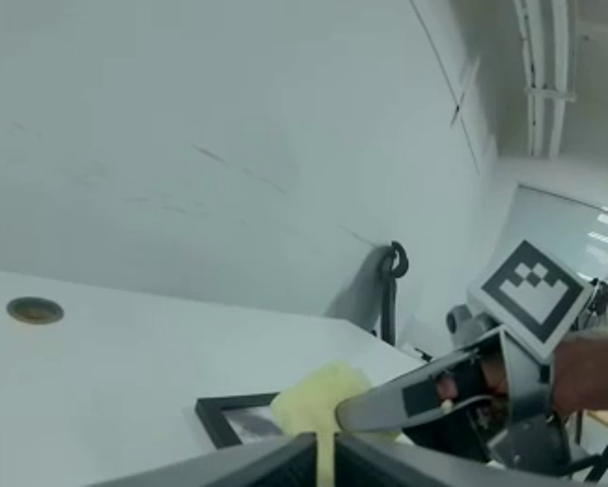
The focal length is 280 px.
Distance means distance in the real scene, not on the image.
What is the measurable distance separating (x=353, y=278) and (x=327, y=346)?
2.521 feet

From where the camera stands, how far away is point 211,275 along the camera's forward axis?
788mm

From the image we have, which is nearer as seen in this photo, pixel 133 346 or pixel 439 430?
pixel 439 430

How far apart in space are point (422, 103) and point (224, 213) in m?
1.151

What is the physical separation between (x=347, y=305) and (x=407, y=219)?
0.590 m

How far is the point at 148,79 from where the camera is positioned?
56.2cm

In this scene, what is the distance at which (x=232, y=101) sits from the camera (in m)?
0.712

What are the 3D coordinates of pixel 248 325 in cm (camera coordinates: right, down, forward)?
(-10.1, 14.5, 48.7)

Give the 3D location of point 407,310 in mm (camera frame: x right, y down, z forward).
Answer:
(714, 452, 1815)

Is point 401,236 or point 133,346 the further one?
point 401,236

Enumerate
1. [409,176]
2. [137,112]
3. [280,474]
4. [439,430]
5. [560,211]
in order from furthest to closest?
[560,211], [409,176], [137,112], [439,430], [280,474]

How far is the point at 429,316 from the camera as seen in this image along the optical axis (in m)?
2.160

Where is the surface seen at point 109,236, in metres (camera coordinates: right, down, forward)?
(-0.438, -0.030, 0.581)

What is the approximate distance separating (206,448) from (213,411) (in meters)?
0.035

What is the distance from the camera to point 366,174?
3.806 ft

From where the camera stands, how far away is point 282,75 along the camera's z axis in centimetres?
78.8

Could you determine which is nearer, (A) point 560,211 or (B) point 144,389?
(B) point 144,389

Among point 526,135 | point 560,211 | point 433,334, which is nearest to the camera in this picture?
point 433,334

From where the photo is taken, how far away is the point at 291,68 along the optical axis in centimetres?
80.1

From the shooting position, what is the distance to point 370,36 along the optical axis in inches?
38.05

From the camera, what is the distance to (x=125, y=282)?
62.5cm

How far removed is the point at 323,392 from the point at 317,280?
928 mm

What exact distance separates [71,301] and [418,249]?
1.703 meters
